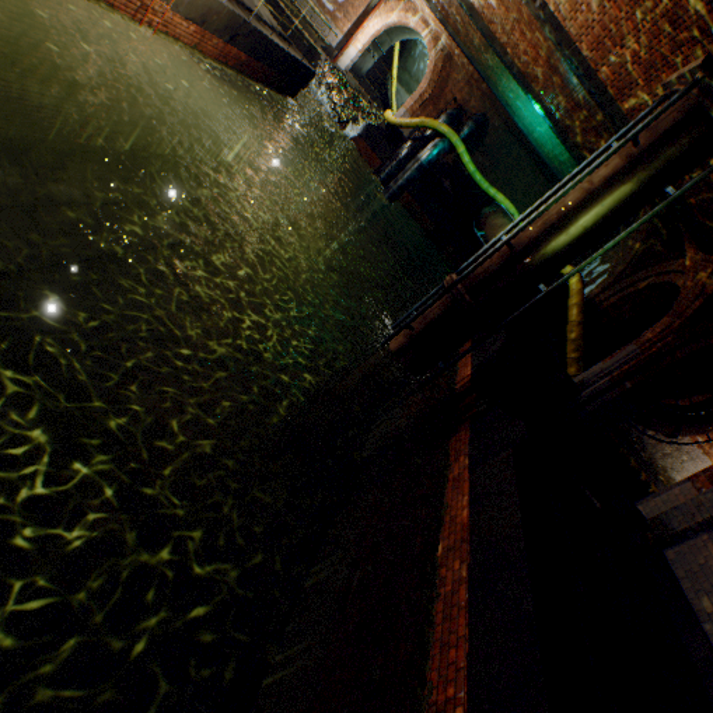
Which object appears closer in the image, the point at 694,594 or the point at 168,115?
the point at 694,594

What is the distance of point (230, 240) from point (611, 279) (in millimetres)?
12389

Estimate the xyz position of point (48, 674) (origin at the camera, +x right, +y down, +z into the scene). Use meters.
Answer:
(-3.55, 3.68, 5.14)

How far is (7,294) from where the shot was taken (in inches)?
320

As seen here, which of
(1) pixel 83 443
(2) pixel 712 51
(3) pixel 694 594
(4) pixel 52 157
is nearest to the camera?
(3) pixel 694 594

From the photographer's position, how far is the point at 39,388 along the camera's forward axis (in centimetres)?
744

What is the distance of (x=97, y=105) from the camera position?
408 inches

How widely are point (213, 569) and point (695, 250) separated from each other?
1138cm

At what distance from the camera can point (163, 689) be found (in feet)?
18.2

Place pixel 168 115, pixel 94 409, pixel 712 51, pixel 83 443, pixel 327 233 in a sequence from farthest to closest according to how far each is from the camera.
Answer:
pixel 327 233
pixel 168 115
pixel 94 409
pixel 83 443
pixel 712 51

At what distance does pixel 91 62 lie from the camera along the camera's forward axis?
9.37 m

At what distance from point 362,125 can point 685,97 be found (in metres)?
16.9

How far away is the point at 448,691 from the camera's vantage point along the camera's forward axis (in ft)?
11.9

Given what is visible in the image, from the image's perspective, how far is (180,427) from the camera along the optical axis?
914cm

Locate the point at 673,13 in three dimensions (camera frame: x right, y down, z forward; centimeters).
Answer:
(406, -437, 581)

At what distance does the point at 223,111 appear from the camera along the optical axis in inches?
561

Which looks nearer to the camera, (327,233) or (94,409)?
(94,409)

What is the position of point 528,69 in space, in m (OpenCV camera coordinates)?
(4.62, -7.64, 12.23)

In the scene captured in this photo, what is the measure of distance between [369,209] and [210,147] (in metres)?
6.76

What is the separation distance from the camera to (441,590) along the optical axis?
186 inches

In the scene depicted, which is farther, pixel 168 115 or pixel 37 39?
pixel 168 115

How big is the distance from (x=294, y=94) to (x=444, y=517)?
640 inches

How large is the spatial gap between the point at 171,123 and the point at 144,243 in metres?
3.63
